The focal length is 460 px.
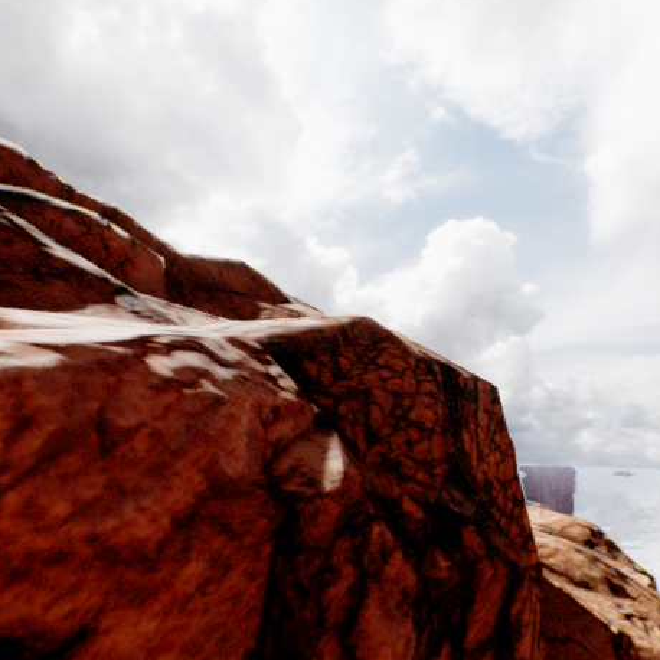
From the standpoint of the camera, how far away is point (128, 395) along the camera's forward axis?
4.12m

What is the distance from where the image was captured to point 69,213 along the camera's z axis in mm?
15377

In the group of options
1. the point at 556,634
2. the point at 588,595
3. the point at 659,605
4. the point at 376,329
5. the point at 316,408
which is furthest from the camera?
the point at 659,605

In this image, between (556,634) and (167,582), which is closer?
(167,582)

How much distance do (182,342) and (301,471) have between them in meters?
2.24

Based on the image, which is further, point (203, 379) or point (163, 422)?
point (203, 379)

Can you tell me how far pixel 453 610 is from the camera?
5.98m

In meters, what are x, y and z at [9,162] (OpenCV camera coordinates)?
(-11.68, -6.03, 17.36)

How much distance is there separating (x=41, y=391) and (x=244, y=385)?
8.64 feet

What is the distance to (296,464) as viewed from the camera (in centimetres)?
573

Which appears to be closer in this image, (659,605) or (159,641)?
(159,641)

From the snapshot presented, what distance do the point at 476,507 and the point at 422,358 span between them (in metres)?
3.20

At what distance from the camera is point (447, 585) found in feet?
19.3

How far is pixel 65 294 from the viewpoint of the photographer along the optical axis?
10.7 m

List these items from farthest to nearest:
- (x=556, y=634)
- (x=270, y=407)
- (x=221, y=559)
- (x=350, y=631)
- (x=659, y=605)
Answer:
(x=659, y=605), (x=556, y=634), (x=270, y=407), (x=350, y=631), (x=221, y=559)

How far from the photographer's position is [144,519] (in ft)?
13.3

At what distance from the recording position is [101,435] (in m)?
3.83

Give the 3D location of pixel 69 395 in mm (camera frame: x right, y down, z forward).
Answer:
(-2071, 538, 3659)

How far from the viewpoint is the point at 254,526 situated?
459 cm

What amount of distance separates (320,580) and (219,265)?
70.7 feet

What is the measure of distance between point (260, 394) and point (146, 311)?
6659mm

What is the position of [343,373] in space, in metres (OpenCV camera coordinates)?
(0.24, 0.81, 8.07)

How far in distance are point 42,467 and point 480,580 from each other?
5.76 meters
